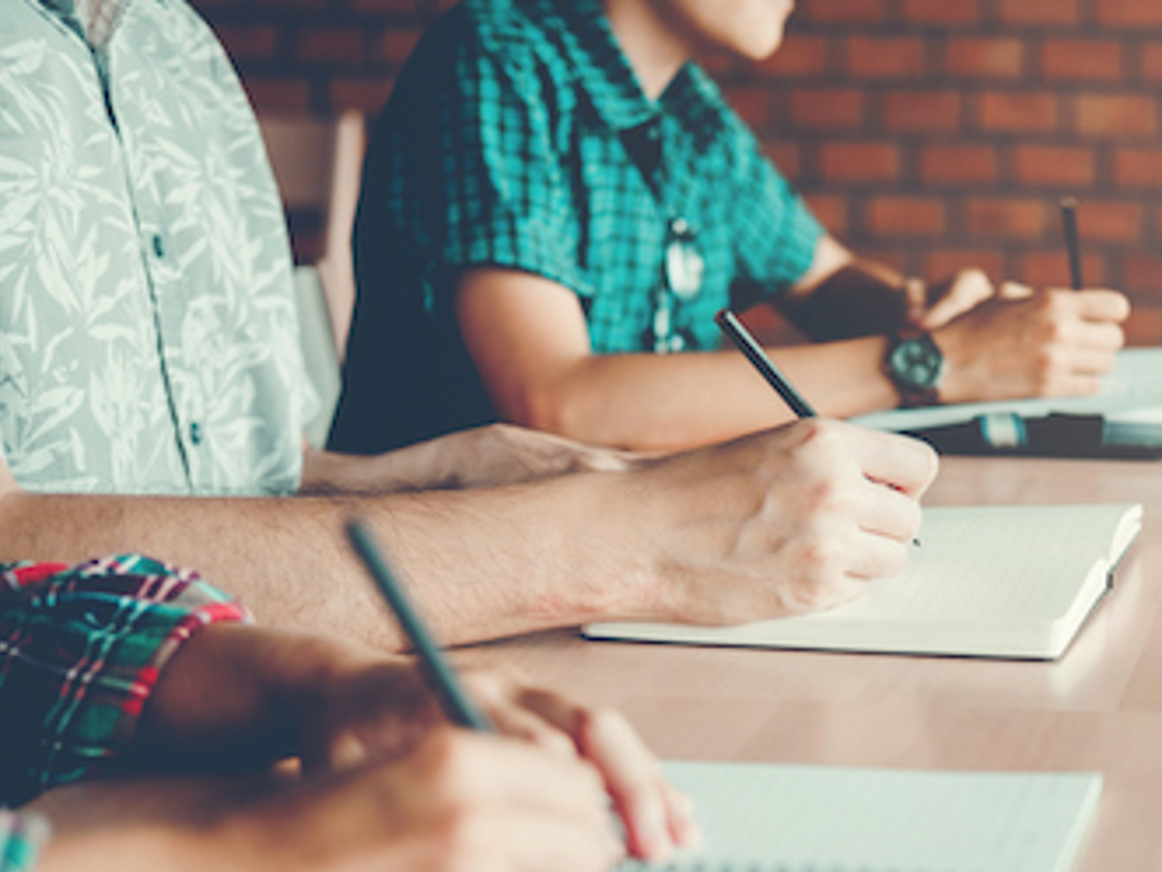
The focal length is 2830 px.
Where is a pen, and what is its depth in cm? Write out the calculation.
Location: (414, 632)
Endpoints: (348, 520), (481, 730)
Size in pixels = sqrt((481 - 348)^2 + (730 - 520)^2) = 249 px
Actual size: about 8.0 cm
Distance = focal length * actual size / size in pixels = 2830 * 8.0 / 249 = 90.9 cm
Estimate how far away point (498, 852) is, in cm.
85.3
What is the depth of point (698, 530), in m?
1.240
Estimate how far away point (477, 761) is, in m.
0.860
